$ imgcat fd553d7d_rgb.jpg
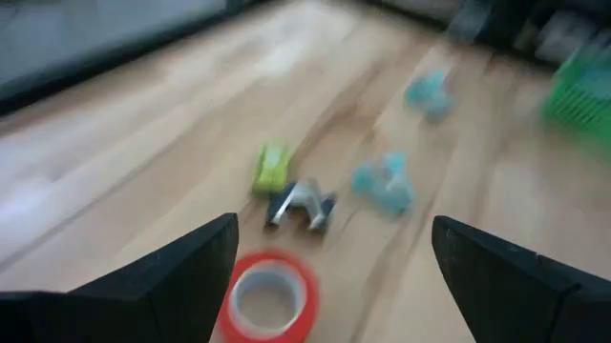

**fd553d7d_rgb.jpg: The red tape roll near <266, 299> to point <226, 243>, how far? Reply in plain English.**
Point <226, 243> lies at a distance from the red tape roll near <266, 299> of about 13.3 cm.

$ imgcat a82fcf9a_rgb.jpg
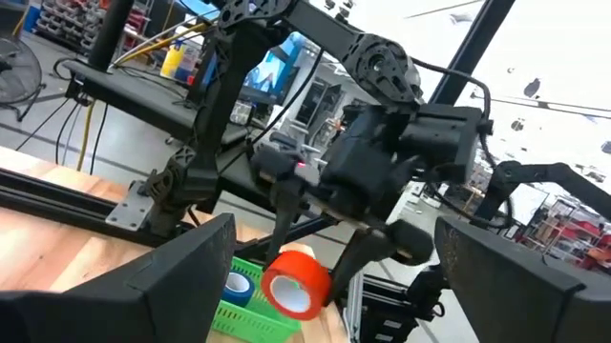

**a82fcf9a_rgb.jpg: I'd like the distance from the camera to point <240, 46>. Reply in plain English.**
The camera sees point <240, 46> at a depth of 45.4 cm.

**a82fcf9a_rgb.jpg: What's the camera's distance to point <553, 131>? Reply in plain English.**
Point <553, 131> is at a depth of 385.0 cm.

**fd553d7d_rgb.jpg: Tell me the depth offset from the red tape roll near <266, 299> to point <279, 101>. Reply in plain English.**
The depth of point <279, 101> minus the depth of the red tape roll near <266, 299> comes out to 15.4 cm.

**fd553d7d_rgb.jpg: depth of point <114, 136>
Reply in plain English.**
The z-distance from the camera to point <114, 136> is 29.7 cm.

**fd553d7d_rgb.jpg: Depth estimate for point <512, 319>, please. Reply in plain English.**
The depth at point <512, 319> is 7.0 cm.

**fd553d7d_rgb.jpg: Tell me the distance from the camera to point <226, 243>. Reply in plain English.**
The z-distance from the camera to point <226, 243> is 9.5 cm.

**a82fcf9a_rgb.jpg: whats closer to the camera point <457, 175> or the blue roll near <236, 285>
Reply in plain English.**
Looking at point <457, 175> and the blue roll near <236, 285>, what sits nearer the lens is point <457, 175>.

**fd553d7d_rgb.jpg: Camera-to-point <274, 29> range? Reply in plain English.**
Point <274, 29> has a depth from the camera of 49.0 cm.

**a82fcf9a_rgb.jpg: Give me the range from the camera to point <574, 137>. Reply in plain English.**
Along the camera's viewing axis, point <574, 137> is 368.9 cm out.

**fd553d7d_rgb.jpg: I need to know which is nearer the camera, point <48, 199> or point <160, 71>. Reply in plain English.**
Of point <48, 199> and point <160, 71>, the one in front from the camera's view is point <48, 199>.

